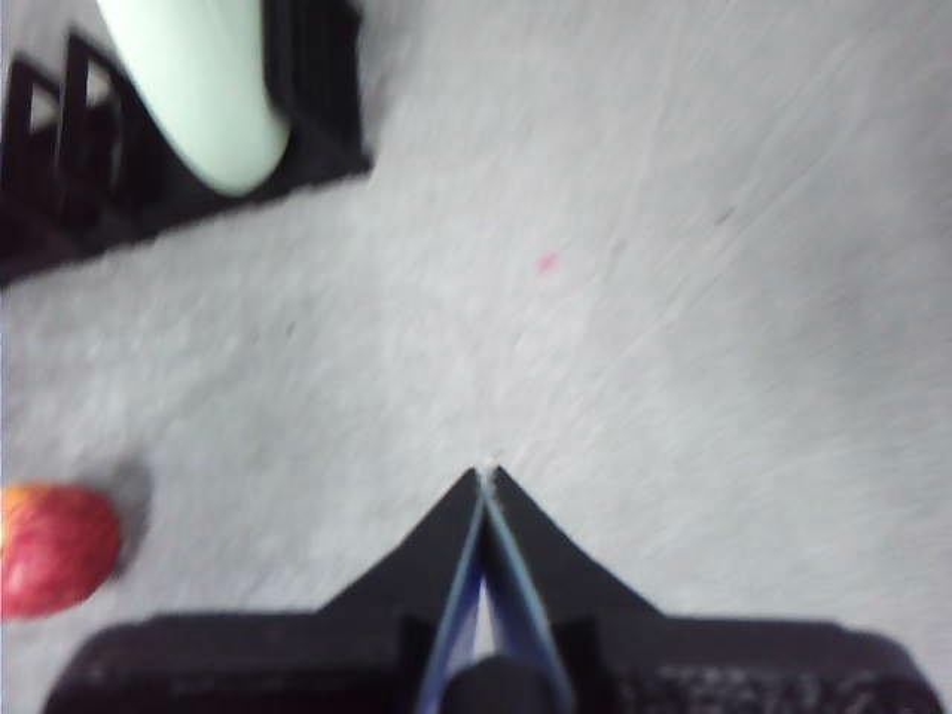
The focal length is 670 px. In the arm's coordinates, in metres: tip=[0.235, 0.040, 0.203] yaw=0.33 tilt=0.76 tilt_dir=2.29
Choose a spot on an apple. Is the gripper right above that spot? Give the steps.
Apple: pixel (52, 549)
Spot straight below the gripper: (628, 539)
Error right in the image ≈ -0.293 m
Error up in the image ≈ -0.004 m
Image right, in the arm's axes = (cos(yaw), sin(yaw)) = (cos(0.33), sin(0.33)) = (0.946, 0.324)
Image up, in the arm's axes = (-sin(yaw), cos(yaw)) = (-0.324, 0.946)
Move = error right × image right + error up × image up = -0.293 × (0.946, 0.324) + (-0.004) × (-0.324, 0.946) = (-0.276, -0.099) m
Goal = tip + move = (0.235, 0.040) + (-0.276, -0.099) = (-0.041, -0.059) m
Length of the move = √((-0.276)² + (-0.099)²) = 0.293 m
Lined up (within 0.02 m)? 0.293 ≥ 0.02, so no
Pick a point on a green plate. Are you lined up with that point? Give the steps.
Green plate: pixel (195, 82)
Spot straight below the gripper: (628, 539)
Error right in the image ≈ -0.150 m
Error up in the image ≈ 0.181 m
Image right, in the arm's axes = (cos(yaw), sin(yaw)) = (cos(0.33), sin(0.33)) = (0.946, 0.324)
Image up, in the arm's axes = (-sin(yaw), cos(yaw)) = (-0.324, 0.946)
Move = error right × image right + error up × image up = -0.150 × (0.946, 0.324) + 0.181 × (-0.324, 0.946) = (-0.201, 0.123) m
Goal = tip + move = (0.235, 0.040) + (-0.201, 0.123) = (0.034, 0.163) m
Length of the move = √((-0.201)² + 0.123²) = 0.236 m
Lined up (within 0.02 m)? 0.236 ≥ 0.02, so no
